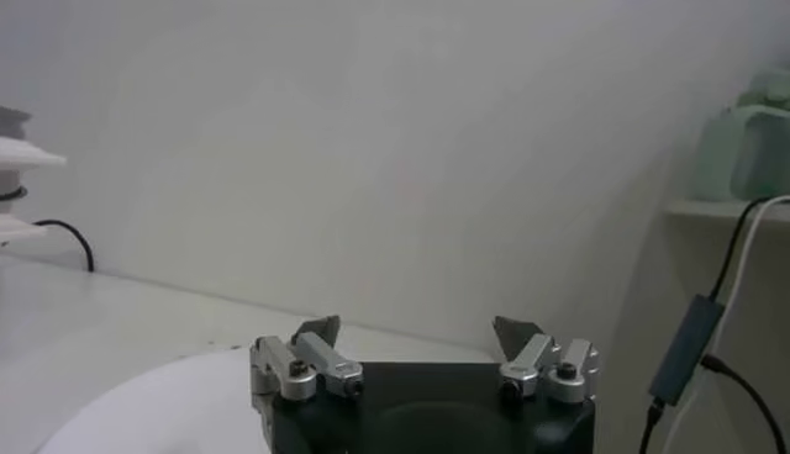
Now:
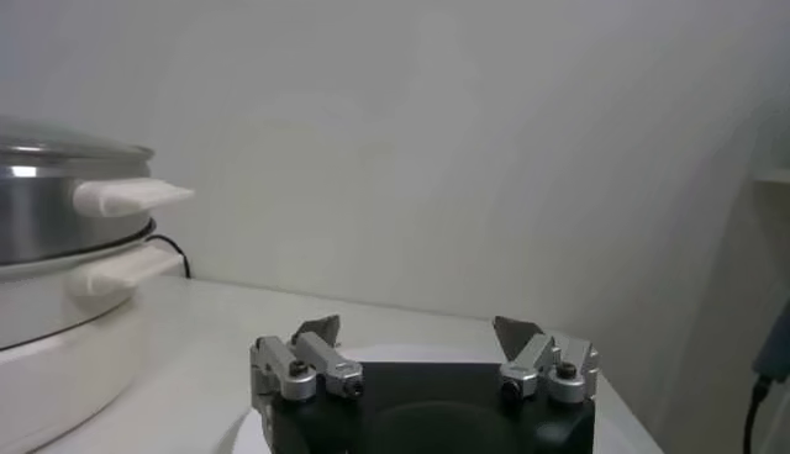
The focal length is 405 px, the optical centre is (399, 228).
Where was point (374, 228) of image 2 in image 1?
[296, 232]
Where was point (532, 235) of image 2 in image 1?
[456, 250]
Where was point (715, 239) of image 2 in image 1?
[629, 267]
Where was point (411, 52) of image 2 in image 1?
[346, 57]
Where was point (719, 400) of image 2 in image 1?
[629, 428]
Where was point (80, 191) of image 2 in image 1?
out of view
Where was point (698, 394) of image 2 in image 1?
[610, 422]
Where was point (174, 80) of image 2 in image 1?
[97, 60]
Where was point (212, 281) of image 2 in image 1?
[115, 276]
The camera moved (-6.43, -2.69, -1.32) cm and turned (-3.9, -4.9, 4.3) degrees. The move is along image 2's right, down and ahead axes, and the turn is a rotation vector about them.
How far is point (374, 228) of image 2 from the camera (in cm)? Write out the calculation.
Match in image 1: (296, 232)
Lens distortion: small
Without the rotation = (296, 232) rotated by (3.9, 4.9, -4.3) degrees = (332, 211)
Disparity in x = 332 - 374 = -42 px
Pixels from centre = 332 - 399 = -67 px
Depth = (focal length * move right - pixels from centre * move ahead) / disparity = (405 * (-6.43) - (-67) * (-1.32)) / (-42) = (-2604.15 - 88.44) / (-42) = -2692.59 / (-42) = 64.1 cm
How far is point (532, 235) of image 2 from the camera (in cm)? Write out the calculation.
Match in image 1: (456, 250)
Lens distortion: small
Without the rotation = (456, 250) rotated by (3.9, 4.9, -4.3) degrees = (492, 217)
Disparity in x = 492 - 532 = -40 px
Pixels from centre = 492 - 399 = 93 px
Depth = (focal length * move right - pixels from centre * move ahead) / disparity = (405 * (-6.43) - 93 * (-1.32)) / (-40) = (-2604.15 - (-122.76)) / (-40) = -2481.39 / (-40) = 62.0 cm
